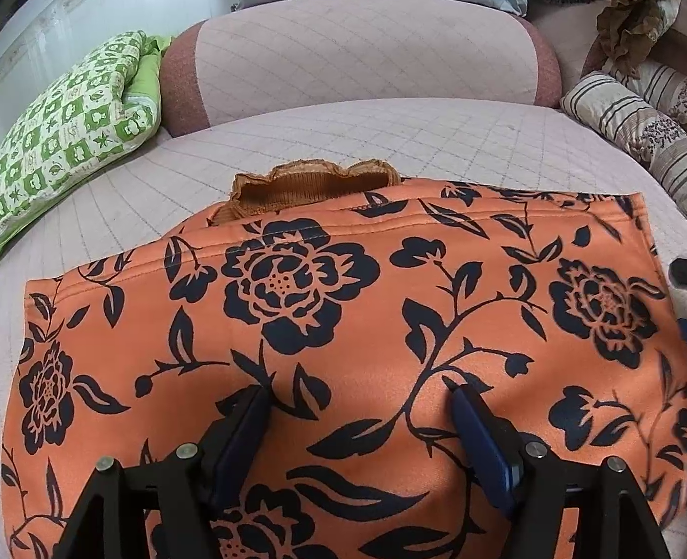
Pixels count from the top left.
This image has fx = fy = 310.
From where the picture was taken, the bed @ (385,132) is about 34.6 centimetres away.
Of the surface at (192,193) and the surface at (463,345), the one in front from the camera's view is the surface at (463,345).
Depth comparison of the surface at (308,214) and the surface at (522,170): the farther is the surface at (522,170).
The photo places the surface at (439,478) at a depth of 8.6 centimetres.
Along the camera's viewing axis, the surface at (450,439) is 9.5 centimetres out.
